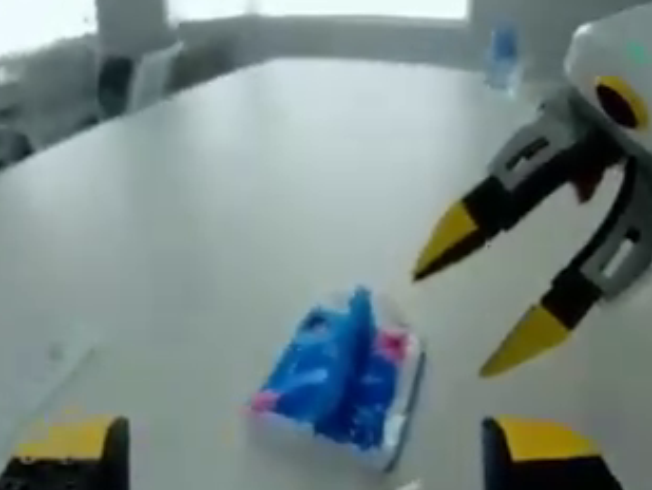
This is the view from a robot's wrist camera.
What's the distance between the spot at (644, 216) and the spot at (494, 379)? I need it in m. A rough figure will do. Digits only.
0.20
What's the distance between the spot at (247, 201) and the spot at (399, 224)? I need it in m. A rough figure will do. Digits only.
0.21
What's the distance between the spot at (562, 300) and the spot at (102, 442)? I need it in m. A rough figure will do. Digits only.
0.19
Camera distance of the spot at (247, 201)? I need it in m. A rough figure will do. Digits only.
0.60
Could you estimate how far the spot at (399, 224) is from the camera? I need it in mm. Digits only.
540
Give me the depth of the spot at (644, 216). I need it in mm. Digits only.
169
